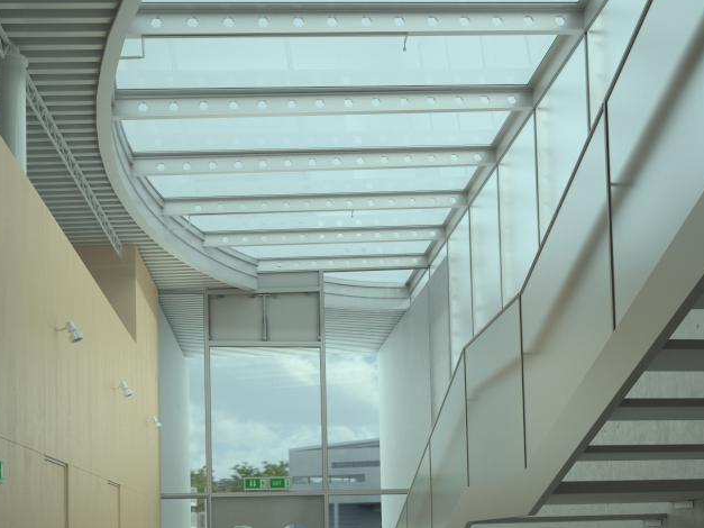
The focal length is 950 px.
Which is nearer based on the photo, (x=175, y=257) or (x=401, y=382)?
(x=175, y=257)

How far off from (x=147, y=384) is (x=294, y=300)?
11.3 ft

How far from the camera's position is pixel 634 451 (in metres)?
4.48

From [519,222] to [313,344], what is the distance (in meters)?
6.37

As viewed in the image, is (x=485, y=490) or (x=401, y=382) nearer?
(x=485, y=490)

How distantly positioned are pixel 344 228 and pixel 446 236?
166cm

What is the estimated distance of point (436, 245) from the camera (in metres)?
16.9

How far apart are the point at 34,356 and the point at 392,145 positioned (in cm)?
611

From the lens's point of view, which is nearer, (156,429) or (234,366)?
(156,429)

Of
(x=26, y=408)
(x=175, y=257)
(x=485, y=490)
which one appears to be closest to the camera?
(x=485, y=490)

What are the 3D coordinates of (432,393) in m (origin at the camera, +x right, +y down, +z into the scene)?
(1.41, 2.25, 16.79)

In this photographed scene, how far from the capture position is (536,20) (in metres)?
9.41

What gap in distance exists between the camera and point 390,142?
12385 millimetres

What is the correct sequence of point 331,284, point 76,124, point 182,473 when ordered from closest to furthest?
point 76,124
point 182,473
point 331,284

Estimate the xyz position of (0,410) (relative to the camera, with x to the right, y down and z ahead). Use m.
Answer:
(-2.34, 0.98, 6.52)

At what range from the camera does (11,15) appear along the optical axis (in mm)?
8037

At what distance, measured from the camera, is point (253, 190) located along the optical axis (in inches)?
543

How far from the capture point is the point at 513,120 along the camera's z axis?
468 inches

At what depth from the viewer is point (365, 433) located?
1668 cm

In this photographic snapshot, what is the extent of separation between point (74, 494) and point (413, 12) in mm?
5336

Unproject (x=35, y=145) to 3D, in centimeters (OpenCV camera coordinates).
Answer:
(-317, -111, 1050)

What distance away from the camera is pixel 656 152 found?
3.60m

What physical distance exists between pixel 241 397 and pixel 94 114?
7.77 metres
